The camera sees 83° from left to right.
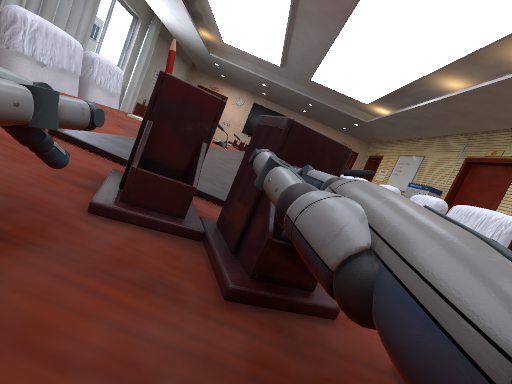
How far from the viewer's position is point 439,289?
0.057m

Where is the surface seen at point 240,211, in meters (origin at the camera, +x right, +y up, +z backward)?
(-0.013, -0.017, -0.249)

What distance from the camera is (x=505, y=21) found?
2.664 m

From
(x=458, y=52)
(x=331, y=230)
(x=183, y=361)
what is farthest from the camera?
(x=458, y=52)

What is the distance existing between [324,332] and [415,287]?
0.162 meters

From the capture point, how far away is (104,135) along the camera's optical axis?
54.8cm

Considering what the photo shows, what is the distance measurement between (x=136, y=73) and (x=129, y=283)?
285.87 inches

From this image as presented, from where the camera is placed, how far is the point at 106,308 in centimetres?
14.0

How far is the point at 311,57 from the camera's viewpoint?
543.0 cm

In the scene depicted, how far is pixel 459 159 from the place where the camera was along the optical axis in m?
5.229

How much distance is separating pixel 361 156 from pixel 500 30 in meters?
7.534

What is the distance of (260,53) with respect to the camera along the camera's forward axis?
633.8 centimetres

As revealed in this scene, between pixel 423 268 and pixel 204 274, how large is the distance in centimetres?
17.2

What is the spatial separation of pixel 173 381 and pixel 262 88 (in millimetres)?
8967

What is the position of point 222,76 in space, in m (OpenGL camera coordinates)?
(-1.073, 3.700, -9.230)

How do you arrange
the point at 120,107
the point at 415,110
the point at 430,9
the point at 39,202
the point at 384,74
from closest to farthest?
1. the point at 39,202
2. the point at 430,9
3. the point at 384,74
4. the point at 415,110
5. the point at 120,107

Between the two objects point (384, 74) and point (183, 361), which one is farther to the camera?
point (384, 74)

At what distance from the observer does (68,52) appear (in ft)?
6.286

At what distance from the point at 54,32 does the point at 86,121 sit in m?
2.206

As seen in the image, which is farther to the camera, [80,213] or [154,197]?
[154,197]

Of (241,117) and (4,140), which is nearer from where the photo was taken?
(4,140)

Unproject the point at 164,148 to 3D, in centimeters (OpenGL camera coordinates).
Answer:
(-9.0, 4.3, -28.2)

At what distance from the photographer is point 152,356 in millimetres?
124
